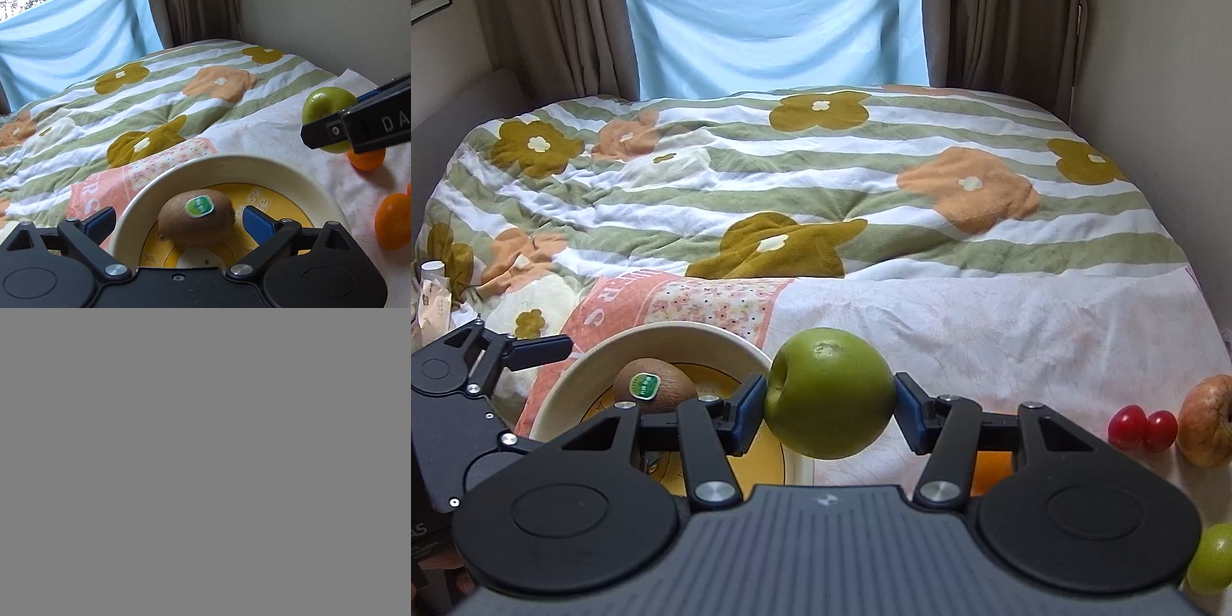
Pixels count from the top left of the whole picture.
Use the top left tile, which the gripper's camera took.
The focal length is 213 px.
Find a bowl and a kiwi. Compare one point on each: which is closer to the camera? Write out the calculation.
Bowl: at (240, 166), depth ≈ 20.1 cm
Kiwi: at (196, 220), depth ≈ 15.5 cm
Depths: 15.5 < 20.1
Closer: kiwi
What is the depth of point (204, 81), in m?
0.76
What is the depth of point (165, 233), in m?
0.16
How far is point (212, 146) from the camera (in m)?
0.26
